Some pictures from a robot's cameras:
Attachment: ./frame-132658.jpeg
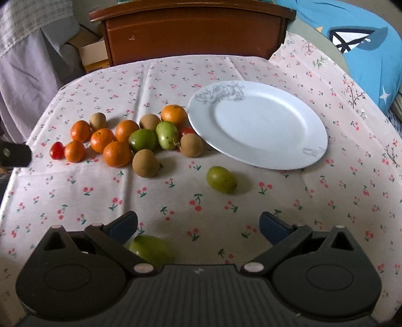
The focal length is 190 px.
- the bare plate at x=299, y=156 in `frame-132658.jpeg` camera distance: 199 mm
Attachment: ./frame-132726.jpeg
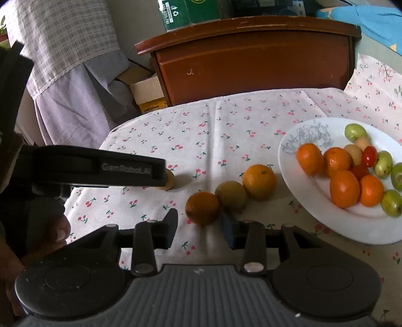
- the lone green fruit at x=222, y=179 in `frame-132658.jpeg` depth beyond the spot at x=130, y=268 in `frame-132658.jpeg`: 119 mm
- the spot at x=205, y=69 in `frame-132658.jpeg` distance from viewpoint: 366 mm
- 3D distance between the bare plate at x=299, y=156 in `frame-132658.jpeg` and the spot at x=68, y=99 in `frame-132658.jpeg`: 443 mm
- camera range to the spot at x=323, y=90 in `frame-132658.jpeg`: 288 mm
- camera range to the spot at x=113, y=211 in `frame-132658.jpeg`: 172 mm
